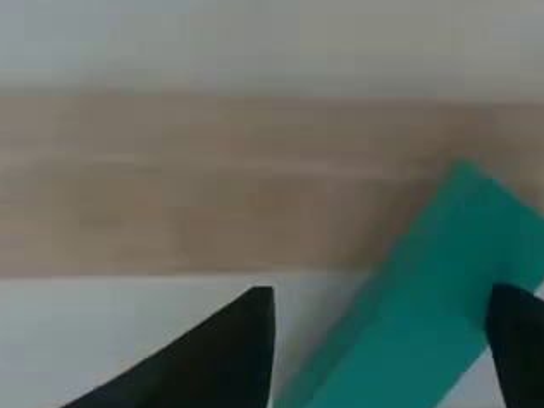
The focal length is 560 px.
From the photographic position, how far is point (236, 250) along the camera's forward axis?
0.388 feet

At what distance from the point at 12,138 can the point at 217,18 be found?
0.151ft

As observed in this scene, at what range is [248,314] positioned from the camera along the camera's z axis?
90 millimetres

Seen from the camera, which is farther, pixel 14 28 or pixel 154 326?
pixel 154 326

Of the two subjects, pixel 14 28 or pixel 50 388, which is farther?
pixel 50 388

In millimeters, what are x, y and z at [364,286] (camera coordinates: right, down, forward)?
(20, 18, 119)

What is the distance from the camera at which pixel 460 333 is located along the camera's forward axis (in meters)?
0.106

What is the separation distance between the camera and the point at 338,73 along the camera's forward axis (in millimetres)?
103

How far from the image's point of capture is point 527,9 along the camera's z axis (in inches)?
3.79

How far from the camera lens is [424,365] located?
0.356 ft

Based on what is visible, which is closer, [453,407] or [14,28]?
[14,28]

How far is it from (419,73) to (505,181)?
29mm

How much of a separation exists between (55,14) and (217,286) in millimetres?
60

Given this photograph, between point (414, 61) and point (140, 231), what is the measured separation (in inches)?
2.53

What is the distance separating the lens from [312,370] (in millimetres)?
120

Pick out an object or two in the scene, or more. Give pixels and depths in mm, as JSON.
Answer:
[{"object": "green block", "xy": [422, 334], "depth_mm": 107}]

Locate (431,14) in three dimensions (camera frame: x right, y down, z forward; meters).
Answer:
(0.029, -0.034, 0.098)

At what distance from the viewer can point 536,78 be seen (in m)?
0.101
